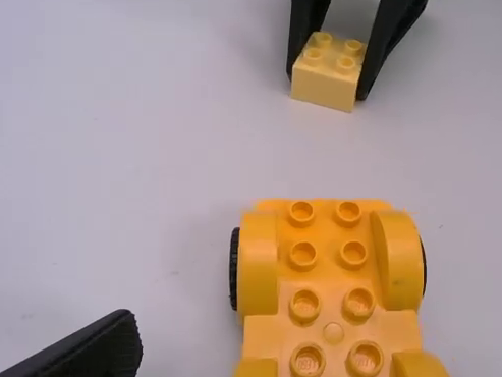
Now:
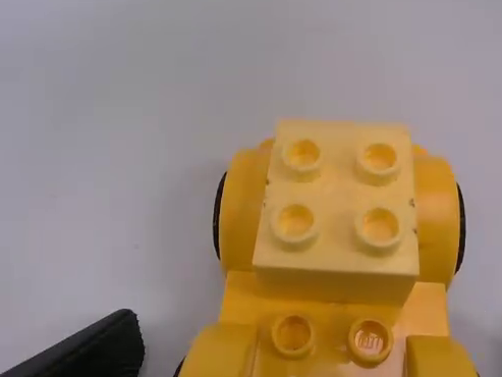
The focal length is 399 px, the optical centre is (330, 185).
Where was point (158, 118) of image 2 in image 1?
[179, 89]
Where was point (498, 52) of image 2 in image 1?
[446, 107]
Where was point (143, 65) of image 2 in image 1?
[181, 51]
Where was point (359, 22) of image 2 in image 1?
hidden
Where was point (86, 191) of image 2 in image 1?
[113, 122]
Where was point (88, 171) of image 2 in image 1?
[118, 111]
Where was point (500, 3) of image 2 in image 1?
[465, 74]
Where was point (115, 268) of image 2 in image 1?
[116, 175]
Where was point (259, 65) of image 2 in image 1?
[264, 72]
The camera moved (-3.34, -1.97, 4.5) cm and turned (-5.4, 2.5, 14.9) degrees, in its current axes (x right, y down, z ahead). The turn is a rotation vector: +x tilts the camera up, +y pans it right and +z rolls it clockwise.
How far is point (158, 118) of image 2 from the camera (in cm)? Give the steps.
Same point in image 1: (179, 89)
Lens distortion: small
Without the rotation = (179, 89) rotated by (5.4, -2.5, -14.9) degrees = (130, 93)
Disparity in x = 130 - 158 = -28 px
Pixels from centre = 130 - 330 = -200 px
Depth = (focal length * move right - pixels from centre * move ahead) / disparity = (399 * (-3.34) - (-200) * 4.5) / (-28) = (-1332.66 - (-900)) / (-28) = -432.66 / (-28) = 15.5 cm
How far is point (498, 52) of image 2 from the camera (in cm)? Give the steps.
Same point in image 1: (446, 107)
Lens distortion: small
Without the rotation = (446, 107) rotated by (5.4, -2.5, -14.9) degrees = (401, 43)
Disparity in x = 401 - 498 = -97 px
Pixels from centre = 401 - 330 = 71 px
Depth = (focal length * move right - pixels from centre * move ahead) / disparity = (399 * (-3.34) - 71 * 4.5) / (-97) = (-1332.66 - 319.5) / (-97) = -1652.16 / (-97) = 17.0 cm
